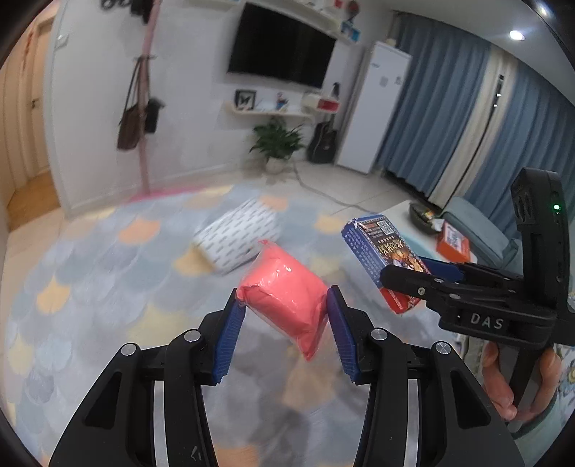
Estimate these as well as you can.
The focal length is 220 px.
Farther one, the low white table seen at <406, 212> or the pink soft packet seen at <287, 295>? the low white table
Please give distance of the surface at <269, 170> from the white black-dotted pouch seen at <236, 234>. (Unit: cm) 187.6 cm
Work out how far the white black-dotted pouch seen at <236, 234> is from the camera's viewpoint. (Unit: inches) 9.2 in
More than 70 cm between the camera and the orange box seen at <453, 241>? yes
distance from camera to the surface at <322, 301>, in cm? 11.8 cm
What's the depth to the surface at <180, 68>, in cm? 105.9 cm
